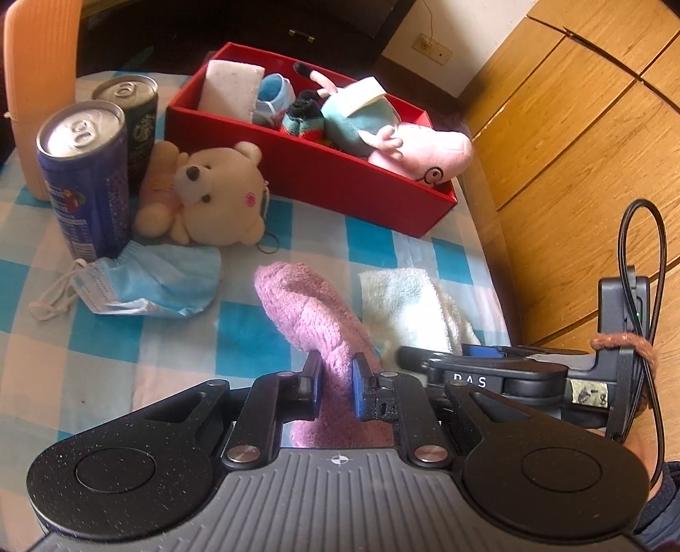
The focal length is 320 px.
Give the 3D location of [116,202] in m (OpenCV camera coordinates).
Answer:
(-0.133, -0.051, 0.151)

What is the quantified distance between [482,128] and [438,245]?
91.5cm

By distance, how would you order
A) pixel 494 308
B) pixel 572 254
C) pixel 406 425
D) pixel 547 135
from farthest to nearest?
pixel 547 135, pixel 572 254, pixel 494 308, pixel 406 425

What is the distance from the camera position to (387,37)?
77.8 cm

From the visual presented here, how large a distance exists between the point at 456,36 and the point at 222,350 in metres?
1.49

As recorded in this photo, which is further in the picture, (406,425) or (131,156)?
(131,156)

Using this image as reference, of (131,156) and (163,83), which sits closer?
(131,156)

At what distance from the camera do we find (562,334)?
0.49 metres

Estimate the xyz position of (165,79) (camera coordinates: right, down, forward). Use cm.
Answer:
(-23.0, -27.6, 30.8)

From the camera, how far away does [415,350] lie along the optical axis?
9.00 inches

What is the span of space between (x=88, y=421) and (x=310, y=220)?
0.25 metres

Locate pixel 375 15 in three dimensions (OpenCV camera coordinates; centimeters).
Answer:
(11.2, -84.7, 71.4)

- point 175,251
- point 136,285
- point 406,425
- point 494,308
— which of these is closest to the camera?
point 406,425

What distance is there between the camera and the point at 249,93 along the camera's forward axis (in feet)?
0.85

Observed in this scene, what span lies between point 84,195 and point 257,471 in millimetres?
163

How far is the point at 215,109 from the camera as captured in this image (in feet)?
0.82

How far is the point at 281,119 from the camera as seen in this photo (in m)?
0.31

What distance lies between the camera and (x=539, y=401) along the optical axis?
0.453 ft

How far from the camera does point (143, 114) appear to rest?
16.7cm

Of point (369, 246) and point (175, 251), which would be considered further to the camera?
point (369, 246)

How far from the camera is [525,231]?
66.8 centimetres

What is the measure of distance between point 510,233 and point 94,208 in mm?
824

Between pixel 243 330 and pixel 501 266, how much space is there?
0.69m
